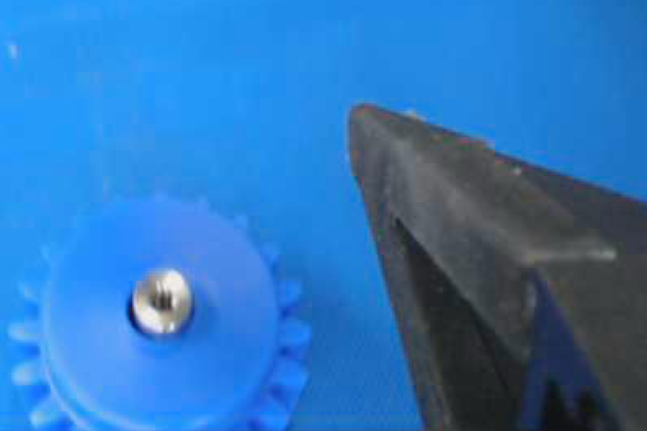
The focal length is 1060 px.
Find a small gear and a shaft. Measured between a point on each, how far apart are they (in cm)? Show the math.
Small gear: pixel (160, 342), depth ~ 20.1 cm
Shaft: pixel (162, 297), depth ~ 20.4 cm
Offset in the image plane ~ 0.8 cm
Depth offset = 20.4 - 20.1 = 0.3 cm
Distance = sqrt(offset in the image plane**2 + depth offset**2) = sqrt(0.8**2 + 0.3**2) = 0.9 cm
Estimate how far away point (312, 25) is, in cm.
29.0
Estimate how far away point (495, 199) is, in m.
0.104
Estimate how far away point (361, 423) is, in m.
0.234
